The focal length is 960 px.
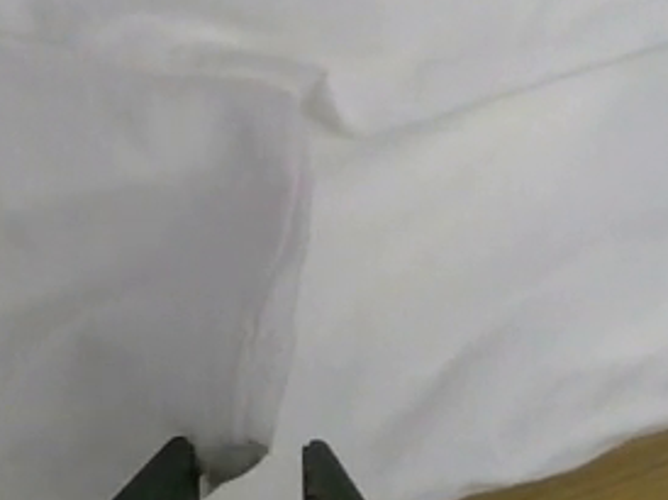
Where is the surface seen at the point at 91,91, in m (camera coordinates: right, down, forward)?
(-0.045, -0.029, 0.177)

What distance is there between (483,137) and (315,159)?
4.5 centimetres

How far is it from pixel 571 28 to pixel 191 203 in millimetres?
102

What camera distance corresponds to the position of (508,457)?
0.242 meters

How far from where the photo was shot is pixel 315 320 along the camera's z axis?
21.0 cm

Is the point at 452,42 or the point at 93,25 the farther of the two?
the point at 452,42

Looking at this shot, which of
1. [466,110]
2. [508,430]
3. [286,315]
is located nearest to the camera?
[286,315]

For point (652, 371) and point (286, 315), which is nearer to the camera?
point (286, 315)

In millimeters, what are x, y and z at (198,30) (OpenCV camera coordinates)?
(-26, -42, 188)

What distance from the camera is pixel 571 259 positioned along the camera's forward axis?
0.790 ft

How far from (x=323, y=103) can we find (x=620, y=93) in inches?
3.23

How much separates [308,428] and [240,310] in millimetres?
38

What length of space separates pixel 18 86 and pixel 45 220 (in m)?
0.024

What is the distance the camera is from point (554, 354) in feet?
0.798

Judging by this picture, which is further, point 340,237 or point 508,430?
point 508,430

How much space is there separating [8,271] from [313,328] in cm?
6.8

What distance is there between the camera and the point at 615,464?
268mm

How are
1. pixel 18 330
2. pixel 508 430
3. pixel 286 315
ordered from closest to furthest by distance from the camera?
pixel 18 330 < pixel 286 315 < pixel 508 430

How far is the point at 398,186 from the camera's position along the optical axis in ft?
0.706

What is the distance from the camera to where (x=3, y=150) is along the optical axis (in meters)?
0.171

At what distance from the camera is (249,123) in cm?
19.0

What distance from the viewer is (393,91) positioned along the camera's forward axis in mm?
210

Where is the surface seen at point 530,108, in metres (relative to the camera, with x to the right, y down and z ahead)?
(0.045, -0.032, 0.228)
